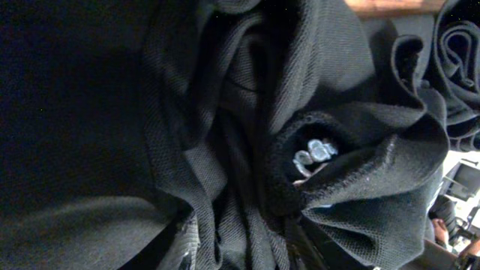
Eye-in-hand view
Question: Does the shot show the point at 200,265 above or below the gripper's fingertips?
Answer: below

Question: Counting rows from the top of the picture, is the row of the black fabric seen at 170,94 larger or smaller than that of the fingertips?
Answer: smaller

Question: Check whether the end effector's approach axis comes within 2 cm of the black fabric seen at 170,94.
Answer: no

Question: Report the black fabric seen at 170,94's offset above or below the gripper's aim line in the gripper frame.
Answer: 4.7 cm up

